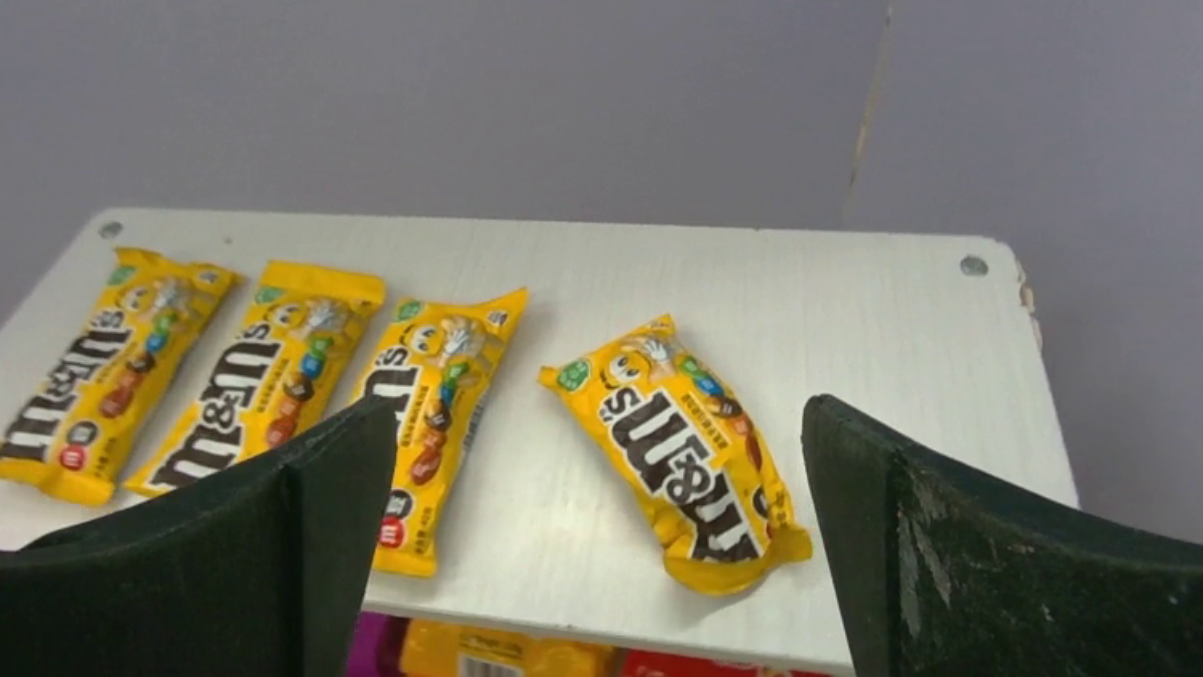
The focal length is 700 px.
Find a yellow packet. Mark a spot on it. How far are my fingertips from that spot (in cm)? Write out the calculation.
Where the fingertips would meet: pixel (599, 406), depth ~ 15.0 cm
Yellow packet: pixel (656, 408), depth ~ 25.9 cm
Ahead = object depth - fingertip depth = 25.9 - 15.0 = 10.9 cm
Right of the fingertips ~ 2.0 cm
Down from the fingertips ~ 1.2 cm
Straight-line distance = sqrt(ahead**2 + right**2 + down**2) = sqrt(10.9**2 + 2.0**2 + 1.2**2) = 11.1 cm
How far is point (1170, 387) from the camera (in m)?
0.364
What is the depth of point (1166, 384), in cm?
36.7
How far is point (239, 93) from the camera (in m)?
0.510
